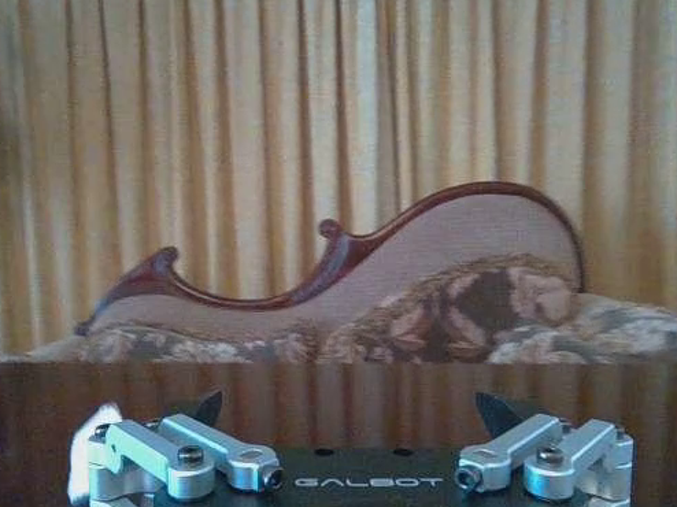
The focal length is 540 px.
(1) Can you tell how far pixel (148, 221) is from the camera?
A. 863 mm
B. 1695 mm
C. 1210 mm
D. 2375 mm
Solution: D
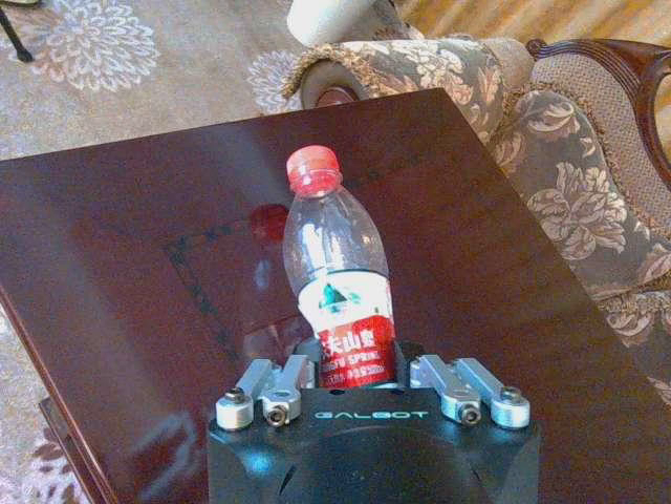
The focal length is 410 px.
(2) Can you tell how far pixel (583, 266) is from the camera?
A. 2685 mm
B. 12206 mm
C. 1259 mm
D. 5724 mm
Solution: C
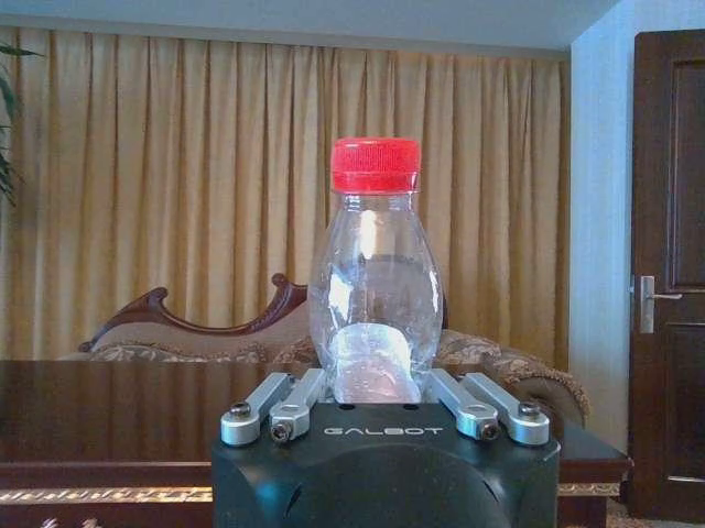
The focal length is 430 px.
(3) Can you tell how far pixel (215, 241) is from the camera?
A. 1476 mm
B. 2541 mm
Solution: B
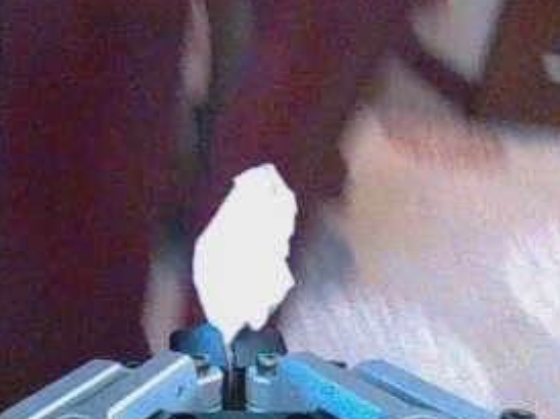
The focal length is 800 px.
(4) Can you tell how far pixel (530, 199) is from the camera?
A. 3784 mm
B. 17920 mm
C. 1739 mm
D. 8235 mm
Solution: C
